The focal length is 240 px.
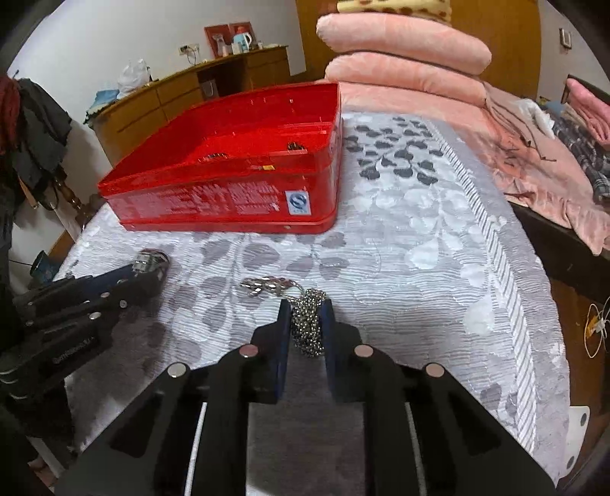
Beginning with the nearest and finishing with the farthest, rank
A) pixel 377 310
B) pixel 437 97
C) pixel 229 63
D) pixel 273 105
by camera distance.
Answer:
pixel 377 310
pixel 273 105
pixel 437 97
pixel 229 63

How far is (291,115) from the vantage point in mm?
308

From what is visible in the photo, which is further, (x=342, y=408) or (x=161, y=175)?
(x=161, y=175)

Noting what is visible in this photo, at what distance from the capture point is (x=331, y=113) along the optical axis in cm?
29.6

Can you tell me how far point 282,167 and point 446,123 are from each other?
34.6 cm

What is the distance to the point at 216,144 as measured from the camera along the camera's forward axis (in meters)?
0.328

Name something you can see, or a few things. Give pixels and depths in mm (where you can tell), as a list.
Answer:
- bunched silver bead chain (308, 328)
- red box (236, 168): 137 mm
- watch (151, 260): 158 mm
- leaf pendant (263, 285): 151 mm

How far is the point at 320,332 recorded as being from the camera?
0.119m

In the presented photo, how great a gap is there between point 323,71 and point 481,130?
3.608 metres

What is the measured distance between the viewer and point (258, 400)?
0.061 metres

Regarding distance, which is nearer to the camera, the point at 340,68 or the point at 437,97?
the point at 437,97

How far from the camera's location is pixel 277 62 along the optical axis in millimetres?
1948

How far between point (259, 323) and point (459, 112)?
78.9 centimetres

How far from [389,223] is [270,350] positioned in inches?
5.23

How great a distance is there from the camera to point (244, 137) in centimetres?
32.2

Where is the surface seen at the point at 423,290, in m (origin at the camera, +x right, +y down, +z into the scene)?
(0.074, 0.025, 0.132)

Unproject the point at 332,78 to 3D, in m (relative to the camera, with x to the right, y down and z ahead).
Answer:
(0.104, -0.671, 0.730)

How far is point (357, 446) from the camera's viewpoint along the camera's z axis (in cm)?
8.2
